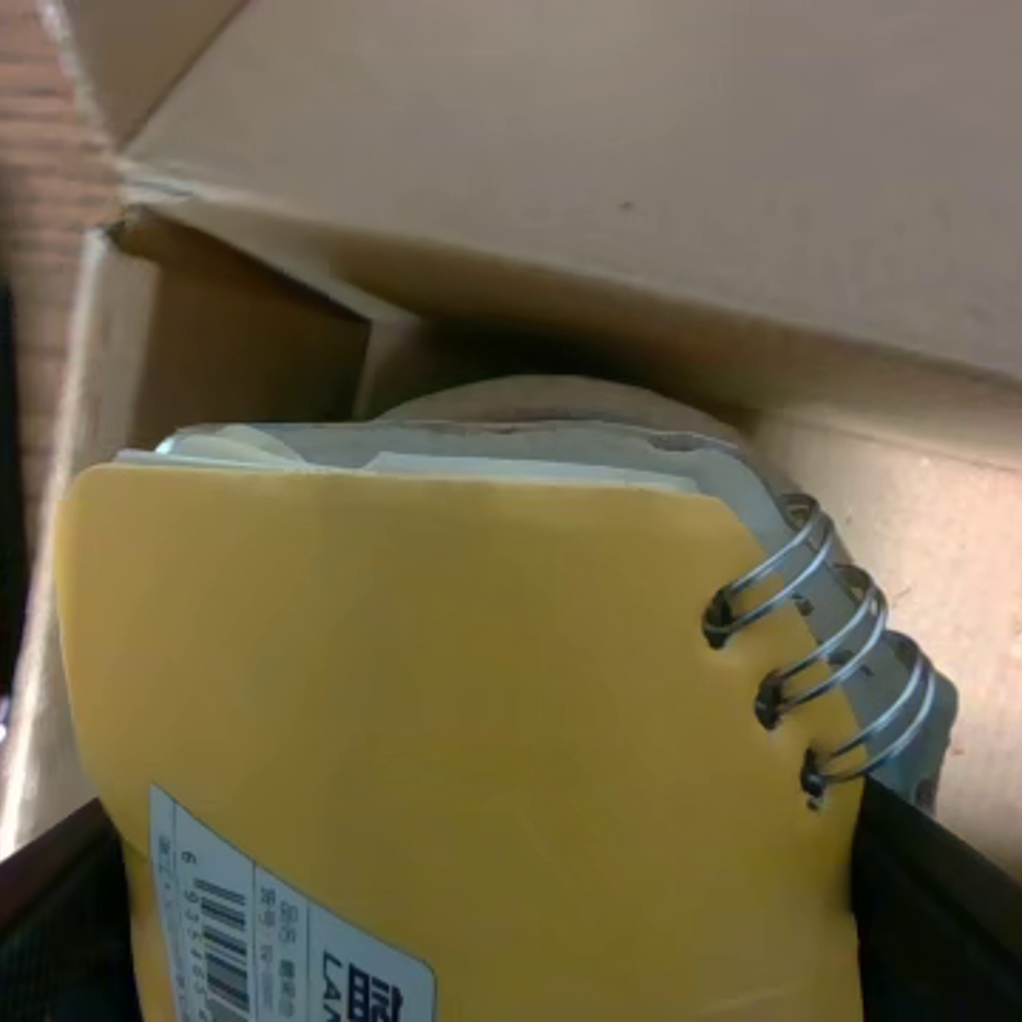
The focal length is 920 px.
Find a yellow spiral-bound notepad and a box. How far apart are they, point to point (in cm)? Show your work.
Yellow spiral-bound notepad: pixel (444, 776), depth ≈ 7.3 cm
Box: pixel (986, 239), depth ≈ 9.8 cm
Offset in the image plane ≈ 7.5 cm
Depth offset = 9.8 - 7.3 = 2.5 cm
Distance = √(offset in the image plane² + depth offset²) = √(7.5² + 2.5²) = 7.9 cm
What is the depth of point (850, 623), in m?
0.079
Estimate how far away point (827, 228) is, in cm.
9.6
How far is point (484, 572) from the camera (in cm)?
7.1
